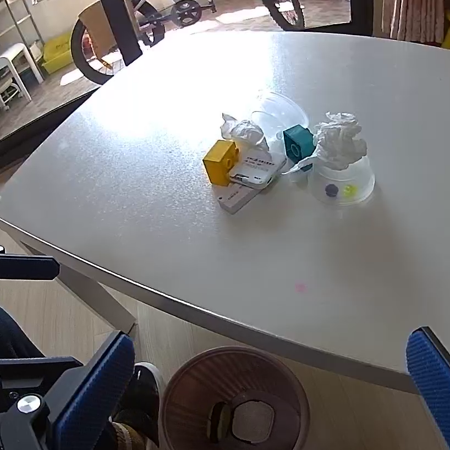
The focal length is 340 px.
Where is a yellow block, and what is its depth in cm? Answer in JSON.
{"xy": [220, 157], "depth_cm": 29.9}
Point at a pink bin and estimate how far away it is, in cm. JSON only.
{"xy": [233, 376], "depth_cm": 55.5}
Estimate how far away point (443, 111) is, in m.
0.352
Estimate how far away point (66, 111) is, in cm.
130.5
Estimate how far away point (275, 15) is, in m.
1.364
